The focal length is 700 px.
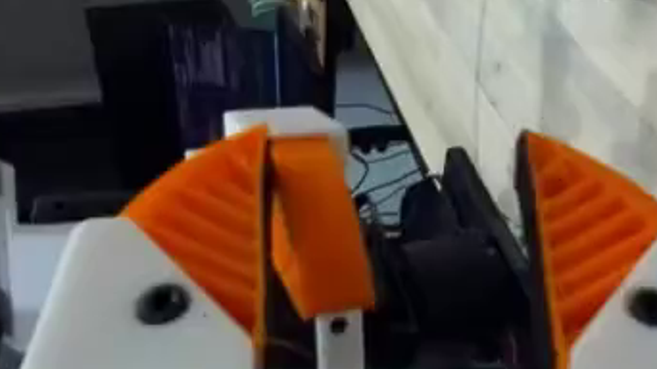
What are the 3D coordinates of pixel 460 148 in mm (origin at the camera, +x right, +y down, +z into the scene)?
(96, -26, 506)

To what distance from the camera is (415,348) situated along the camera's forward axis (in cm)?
41.7

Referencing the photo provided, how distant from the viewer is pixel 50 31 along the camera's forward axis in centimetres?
313.2

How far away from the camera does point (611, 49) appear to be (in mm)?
305

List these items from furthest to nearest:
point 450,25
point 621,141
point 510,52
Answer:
1. point 450,25
2. point 510,52
3. point 621,141

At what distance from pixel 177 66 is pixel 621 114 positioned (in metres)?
1.037

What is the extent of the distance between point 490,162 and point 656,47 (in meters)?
0.192

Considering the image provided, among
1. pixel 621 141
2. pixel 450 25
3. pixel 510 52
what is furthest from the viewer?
pixel 450 25

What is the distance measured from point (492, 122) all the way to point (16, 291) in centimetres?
28.2

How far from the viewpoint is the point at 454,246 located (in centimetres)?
44.3

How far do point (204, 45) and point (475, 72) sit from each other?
0.825m

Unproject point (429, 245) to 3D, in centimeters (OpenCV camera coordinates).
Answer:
(6.5, 3.8, 45.0)

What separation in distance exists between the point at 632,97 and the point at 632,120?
10 millimetres

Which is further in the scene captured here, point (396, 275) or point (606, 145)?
point (396, 275)

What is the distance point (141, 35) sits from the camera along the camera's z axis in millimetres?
1953

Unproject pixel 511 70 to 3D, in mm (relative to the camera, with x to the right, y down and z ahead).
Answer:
(110, -68, 409)

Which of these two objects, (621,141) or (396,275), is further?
(396,275)

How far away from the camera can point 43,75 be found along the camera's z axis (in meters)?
3.246

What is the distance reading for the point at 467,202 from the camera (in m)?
0.478

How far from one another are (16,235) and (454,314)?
23.6 cm

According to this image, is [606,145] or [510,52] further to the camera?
[510,52]

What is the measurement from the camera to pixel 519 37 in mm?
391

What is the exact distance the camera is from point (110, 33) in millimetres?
1941
